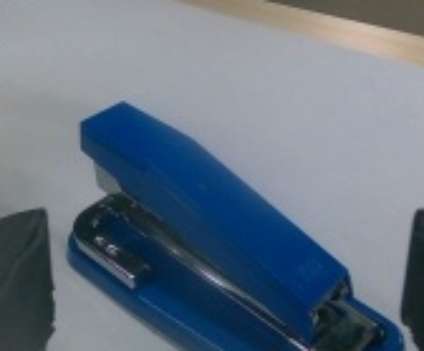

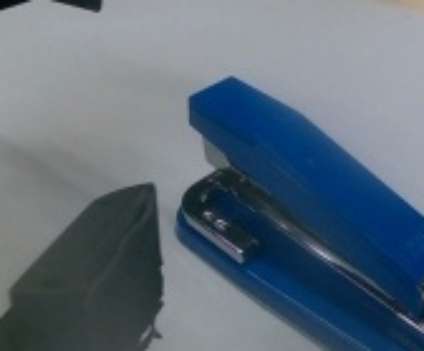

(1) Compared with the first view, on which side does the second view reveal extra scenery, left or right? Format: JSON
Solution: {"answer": "left"}
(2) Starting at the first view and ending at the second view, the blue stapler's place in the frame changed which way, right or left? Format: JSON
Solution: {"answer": "right"}
